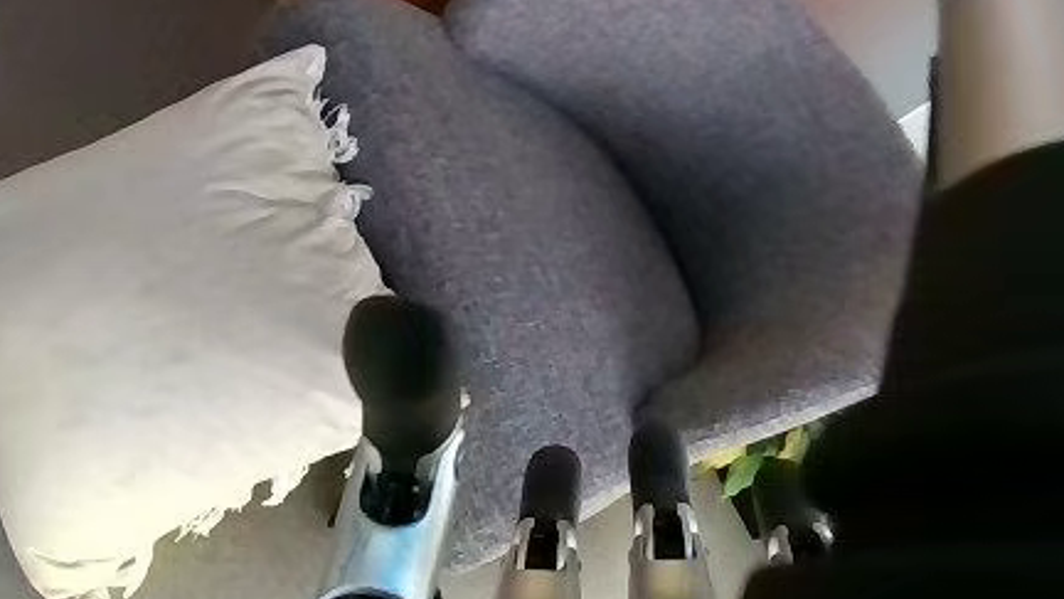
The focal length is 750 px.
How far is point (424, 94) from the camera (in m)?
0.787
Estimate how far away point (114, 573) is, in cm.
64.4
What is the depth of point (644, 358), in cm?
88.5
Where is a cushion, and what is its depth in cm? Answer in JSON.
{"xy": [153, 326], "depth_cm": 60.3}
